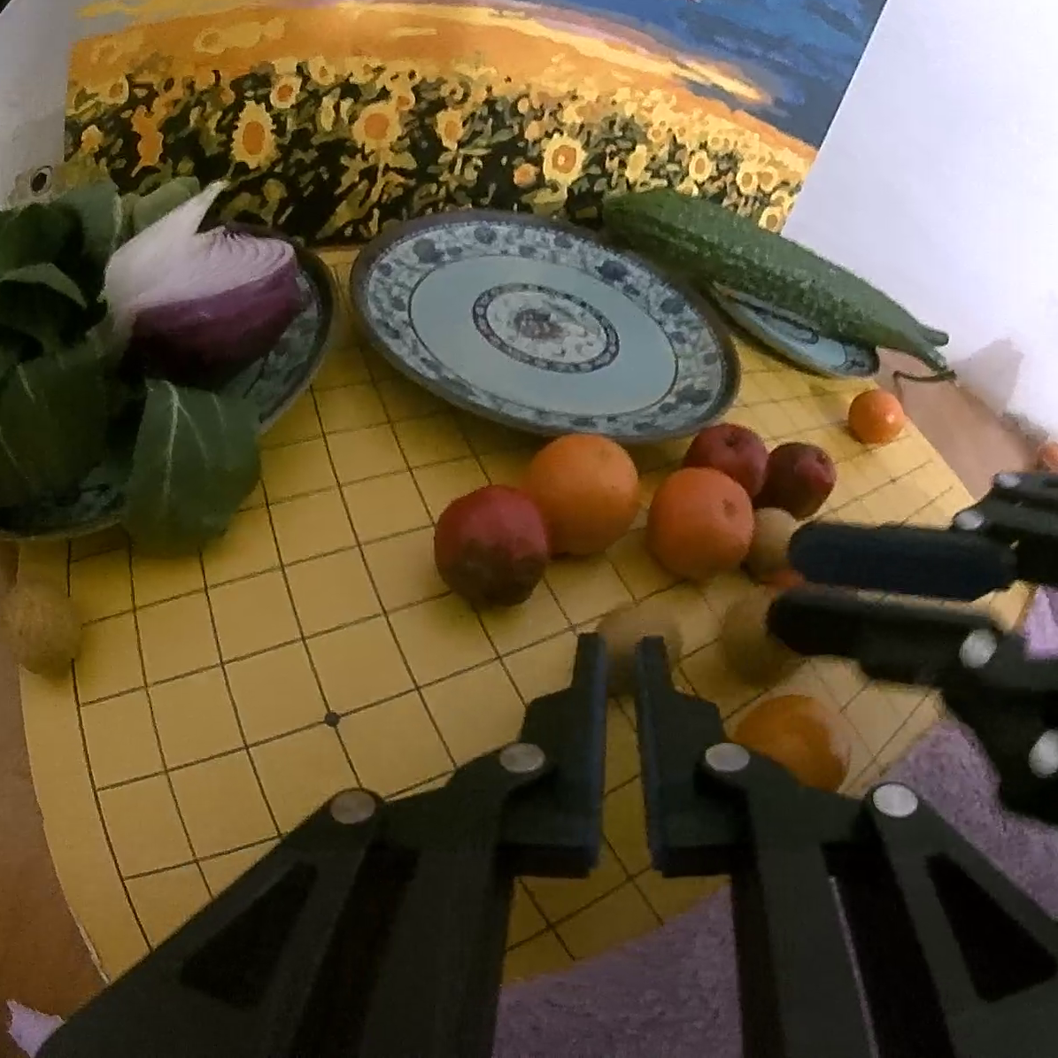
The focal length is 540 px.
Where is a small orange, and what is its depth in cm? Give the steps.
Pixel: (583, 480)
Opposite edges: (559, 437), (611, 544)
Apparent size = sqrt((611 - 559)^2 + (544 - 437)^2) = 119 px
True size ≈ 3.4 cm
Depth = focal length * true size / apparent size = 540 * 3.4 / 119 = 15.4 cm
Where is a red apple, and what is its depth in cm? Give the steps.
Pixel: (490, 536)
Opposite edges: (488, 486), (494, 605)
Apparent size = sqrt((494 - 488)^2 + (605 - 486)^2) = 119 px
True size ≈ 3.0 cm
Depth = focal length * true size / apparent size = 540 * 3.0 / 119 = 13.6 cm
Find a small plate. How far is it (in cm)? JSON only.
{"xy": [799, 352], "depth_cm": 29.1}
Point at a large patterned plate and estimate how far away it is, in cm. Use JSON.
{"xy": [538, 328], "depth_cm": 22.7}
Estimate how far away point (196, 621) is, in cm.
10.8
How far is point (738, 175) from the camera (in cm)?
33.0
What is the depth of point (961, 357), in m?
0.454
